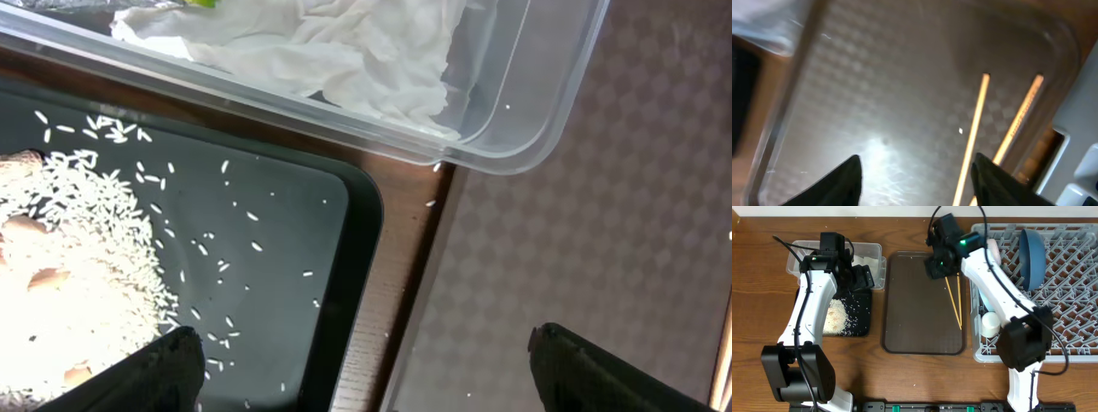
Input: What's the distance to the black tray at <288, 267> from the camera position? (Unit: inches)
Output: 8.7 in
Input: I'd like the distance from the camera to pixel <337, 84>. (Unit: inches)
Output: 7.6 in
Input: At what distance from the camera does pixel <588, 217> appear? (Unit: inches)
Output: 10.1 in
